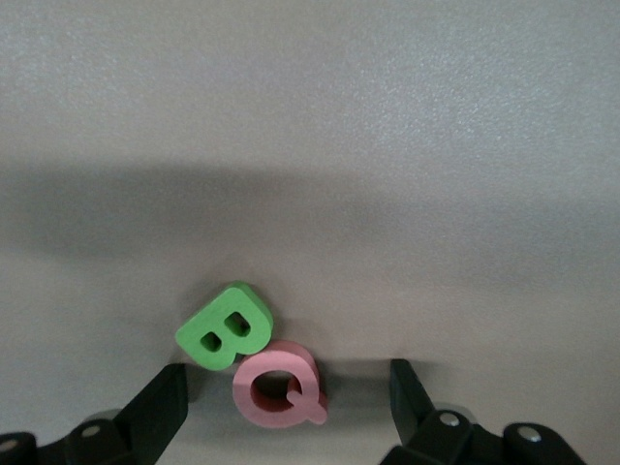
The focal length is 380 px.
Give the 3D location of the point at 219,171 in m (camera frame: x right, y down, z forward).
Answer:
(-0.032, -0.021, 0.129)

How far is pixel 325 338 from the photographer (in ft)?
0.46

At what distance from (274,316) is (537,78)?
0.12 m

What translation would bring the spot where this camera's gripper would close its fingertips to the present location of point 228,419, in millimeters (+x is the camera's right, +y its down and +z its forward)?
(-22, 14, -16)

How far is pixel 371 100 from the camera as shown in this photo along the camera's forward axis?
12.5cm

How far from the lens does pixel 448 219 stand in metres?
0.13

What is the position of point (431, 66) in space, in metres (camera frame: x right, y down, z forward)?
(0.040, -0.056, 0.124)

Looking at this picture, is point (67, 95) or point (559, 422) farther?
point (559, 422)

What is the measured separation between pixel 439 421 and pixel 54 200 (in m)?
0.14

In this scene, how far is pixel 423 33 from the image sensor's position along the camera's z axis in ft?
0.40

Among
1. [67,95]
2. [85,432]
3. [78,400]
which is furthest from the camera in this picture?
[78,400]

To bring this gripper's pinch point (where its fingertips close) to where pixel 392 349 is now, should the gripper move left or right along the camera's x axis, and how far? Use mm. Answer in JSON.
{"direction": "right", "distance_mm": 42}

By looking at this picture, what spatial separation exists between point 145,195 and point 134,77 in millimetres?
39

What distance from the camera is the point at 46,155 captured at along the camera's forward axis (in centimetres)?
12.7

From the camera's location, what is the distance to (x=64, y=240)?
133 millimetres

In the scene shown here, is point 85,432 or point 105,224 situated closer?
point 85,432

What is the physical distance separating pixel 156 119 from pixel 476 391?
6.15 inches

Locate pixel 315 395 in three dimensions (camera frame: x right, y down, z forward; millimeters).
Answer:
(1, 60, 138)

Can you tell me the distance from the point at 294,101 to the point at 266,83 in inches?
0.42

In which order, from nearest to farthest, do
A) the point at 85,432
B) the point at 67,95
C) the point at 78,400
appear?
1. the point at 85,432
2. the point at 67,95
3. the point at 78,400

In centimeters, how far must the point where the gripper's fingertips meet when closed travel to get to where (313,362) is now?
2.8

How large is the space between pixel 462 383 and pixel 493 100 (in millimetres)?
106

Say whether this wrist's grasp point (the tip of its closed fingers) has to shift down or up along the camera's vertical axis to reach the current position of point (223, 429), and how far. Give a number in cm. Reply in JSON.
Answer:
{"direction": "down", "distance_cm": 1.8}

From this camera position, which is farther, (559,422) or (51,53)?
(559,422)

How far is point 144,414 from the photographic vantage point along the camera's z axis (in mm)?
116

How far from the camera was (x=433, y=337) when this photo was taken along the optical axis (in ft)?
0.47

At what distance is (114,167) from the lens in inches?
5.05
